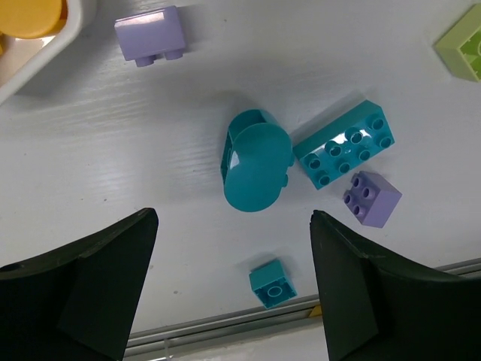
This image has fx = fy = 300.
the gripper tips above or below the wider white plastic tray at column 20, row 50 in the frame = below
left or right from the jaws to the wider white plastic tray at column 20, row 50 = left
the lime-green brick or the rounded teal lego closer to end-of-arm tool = rounded teal lego
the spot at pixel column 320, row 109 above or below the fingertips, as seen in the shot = above
